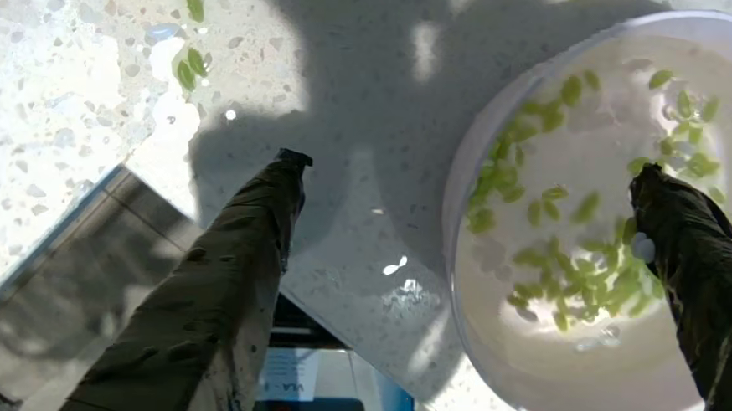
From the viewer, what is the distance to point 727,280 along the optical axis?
0.294 ft

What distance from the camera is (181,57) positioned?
0.529ft

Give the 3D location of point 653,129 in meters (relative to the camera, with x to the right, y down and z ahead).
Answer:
(0.093, -0.025, 0.171)

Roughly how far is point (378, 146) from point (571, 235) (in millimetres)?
71

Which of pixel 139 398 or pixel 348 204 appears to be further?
pixel 348 204

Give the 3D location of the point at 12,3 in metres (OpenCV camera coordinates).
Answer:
(-0.091, -0.052, 0.150)

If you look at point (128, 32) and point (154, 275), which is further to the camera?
point (154, 275)

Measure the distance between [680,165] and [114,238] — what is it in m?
1.022

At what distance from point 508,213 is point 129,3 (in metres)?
0.125

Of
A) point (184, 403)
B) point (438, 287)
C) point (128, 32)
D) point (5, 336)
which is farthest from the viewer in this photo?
point (5, 336)

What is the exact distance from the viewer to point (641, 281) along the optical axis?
0.183 meters

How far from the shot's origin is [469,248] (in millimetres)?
175

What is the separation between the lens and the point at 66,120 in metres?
0.160

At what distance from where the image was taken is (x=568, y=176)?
0.568ft

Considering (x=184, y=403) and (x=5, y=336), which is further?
(x=5, y=336)

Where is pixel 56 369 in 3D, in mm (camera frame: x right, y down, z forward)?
(-596, 319, 1088)

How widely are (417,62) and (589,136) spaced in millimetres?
60

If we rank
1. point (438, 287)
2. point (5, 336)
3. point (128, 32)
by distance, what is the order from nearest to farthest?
1. point (128, 32)
2. point (438, 287)
3. point (5, 336)

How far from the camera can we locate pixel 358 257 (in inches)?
7.52

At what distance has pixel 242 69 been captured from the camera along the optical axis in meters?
0.166

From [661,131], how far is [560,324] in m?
0.073

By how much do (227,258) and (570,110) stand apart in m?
0.119

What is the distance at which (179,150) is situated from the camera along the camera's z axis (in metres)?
0.168
